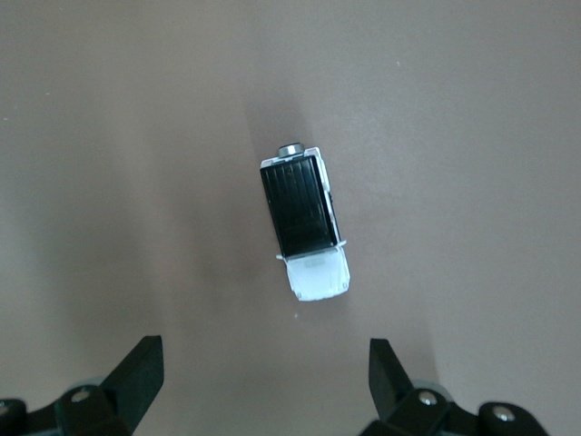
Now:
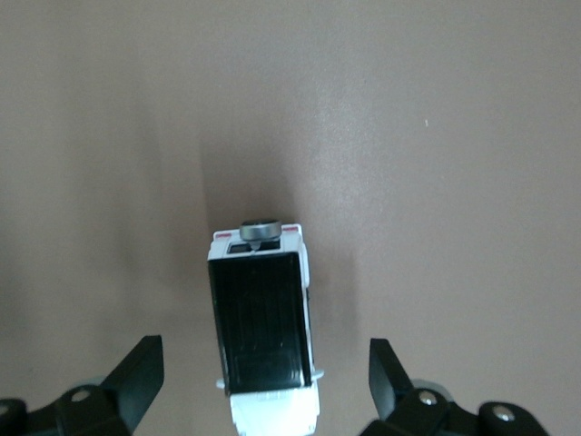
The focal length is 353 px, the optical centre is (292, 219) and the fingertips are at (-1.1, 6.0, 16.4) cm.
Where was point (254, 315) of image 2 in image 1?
[293, 199]
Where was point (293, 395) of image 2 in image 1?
[327, 257]
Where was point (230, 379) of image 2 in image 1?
[284, 242]
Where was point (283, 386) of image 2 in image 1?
[319, 246]
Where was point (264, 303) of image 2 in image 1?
[298, 190]
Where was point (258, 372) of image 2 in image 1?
[300, 238]
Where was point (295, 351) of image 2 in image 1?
[323, 221]
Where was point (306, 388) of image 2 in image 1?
[335, 251]
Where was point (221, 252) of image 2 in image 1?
[267, 164]
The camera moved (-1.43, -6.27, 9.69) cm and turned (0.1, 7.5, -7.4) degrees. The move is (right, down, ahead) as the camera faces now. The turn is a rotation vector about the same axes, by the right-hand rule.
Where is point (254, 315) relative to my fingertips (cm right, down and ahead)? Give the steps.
In image 1: (293, 199)
Lens distortion: small
Corrected for the turn = (293, 199) rotated by (-0.1, -7.5, 7.4) degrees = (249, 197)
Disparity in y = 197 − 315 = -118 px
Pixels from centre = 197 − 219 = -22 px
Depth = (focal length × move down − pixels from centre × move ahead) ÷ disparity = (353 × (-6.27) − (-22) × 9.69) ÷ (-118) = (-2213.31 − (-213.18)) ÷ (-118) = -2000.13 ÷ (-118) = 17.0 cm
Right of the camera = (x − centre x) × depth ÷ focal length = (254 − 292) × 17.0 ÷ 353 = -1.8 cm
Down from the camera = (y − centre y) × depth ÷ focal length = (315 − 219) × 17.0 ÷ 353 = 4.6 cm
From the fingertips = (right, down, depth) − fingertips = (-1.8, 4.6, 17.0) − (-1.1, 6.0, 16.4) = (-0.7, -1.4, 0.6) cm
Would closing now pinch that exact spot? maybe
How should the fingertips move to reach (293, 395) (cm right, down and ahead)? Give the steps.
In image 1: (327, 257)
Lens distortion: small
Corrected for the turn = (327, 257) rotated by (-0.1, -7.5, 7.4) degrees = (276, 259)
Disparity in y = 259 − 395 = -136 px
Pixels from centre = 259 − 219 = 40 px
Depth = (focal length × move down − pixels from centre × move ahead) ÷ disparity = (353 × (-6.27) − 40 × 9.69) ÷ (-136) = (-2213.31 − 387.6) ÷ (-136) = -2600.91 ÷ (-136) = 19.1 cm
Right of the camera = (x − centre x) × depth ÷ focal length = (293 − 292) × 19.1 ÷ 353 = 0.1 cm
Down from the camera = (y − centre y) × depth ÷ focal length = (395 − 219) × 19.1 ÷ 353 = 9.5 cm
From the fingertips = (right, down, depth) − fingertips = (0.1, 9.5, 19.1) − (-1.1, 6.0, 16.4) = (1.2, 3.5, 2.7) cm
Would closing now pinch that exact spot? no
